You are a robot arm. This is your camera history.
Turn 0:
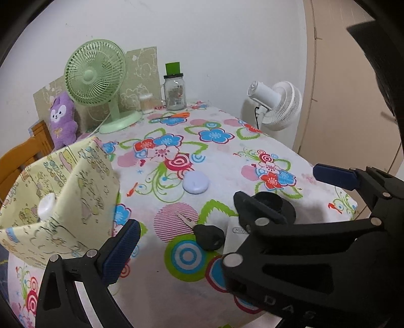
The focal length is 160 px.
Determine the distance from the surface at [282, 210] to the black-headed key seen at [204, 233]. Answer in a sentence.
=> The Euclidean distance from the surface at [282, 210] to the black-headed key seen at [204, 233] measures 106mm.
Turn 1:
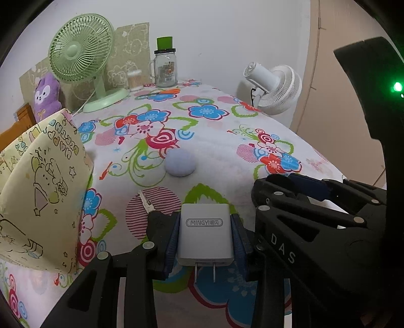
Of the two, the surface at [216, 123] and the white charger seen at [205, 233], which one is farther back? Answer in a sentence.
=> From the camera's viewpoint, the farther of the surface at [216, 123] and the white charger seen at [205, 233] is the surface at [216, 123].
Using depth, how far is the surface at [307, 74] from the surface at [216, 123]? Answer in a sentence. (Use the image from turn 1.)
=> In the real scene, the surface at [307, 74] and the surface at [216, 123] are separated by 1094mm, point to point.
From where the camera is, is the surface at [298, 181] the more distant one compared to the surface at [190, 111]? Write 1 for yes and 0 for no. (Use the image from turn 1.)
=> 0
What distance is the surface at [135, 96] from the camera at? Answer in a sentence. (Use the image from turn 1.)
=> The surface at [135, 96] lies at roughly 405mm from the camera.
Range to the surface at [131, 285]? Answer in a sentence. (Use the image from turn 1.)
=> The surface at [131, 285] sits 46mm from the camera.
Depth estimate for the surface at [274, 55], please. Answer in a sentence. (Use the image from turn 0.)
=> The surface at [274, 55] lies at roughly 657mm from the camera.
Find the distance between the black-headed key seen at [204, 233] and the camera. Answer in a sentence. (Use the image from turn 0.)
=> In camera coordinates, the black-headed key seen at [204, 233] has a depth of 166mm.
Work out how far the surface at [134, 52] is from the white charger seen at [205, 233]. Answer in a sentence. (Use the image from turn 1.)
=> The distance from the surface at [134, 52] to the white charger seen at [205, 233] is 657mm.
